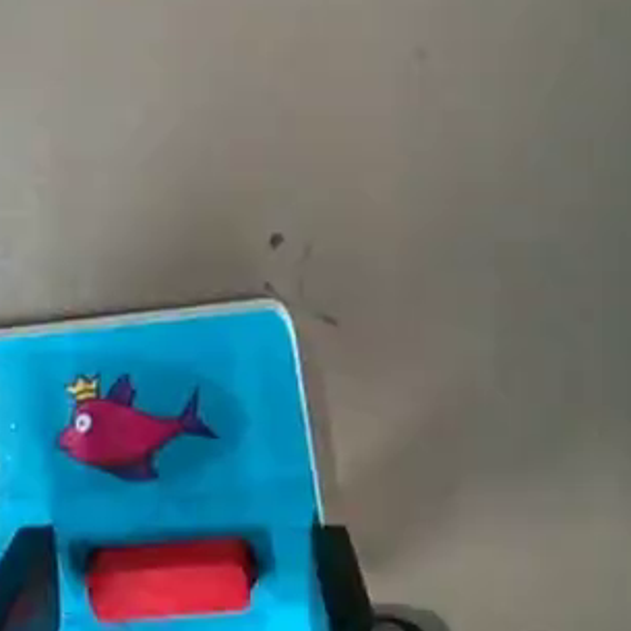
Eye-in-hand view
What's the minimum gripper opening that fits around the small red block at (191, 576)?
1.4 centimeters.
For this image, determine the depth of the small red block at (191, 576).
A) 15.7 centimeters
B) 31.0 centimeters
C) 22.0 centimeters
A) 15.7 centimeters
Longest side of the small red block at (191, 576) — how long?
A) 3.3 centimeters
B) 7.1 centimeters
A) 3.3 centimeters
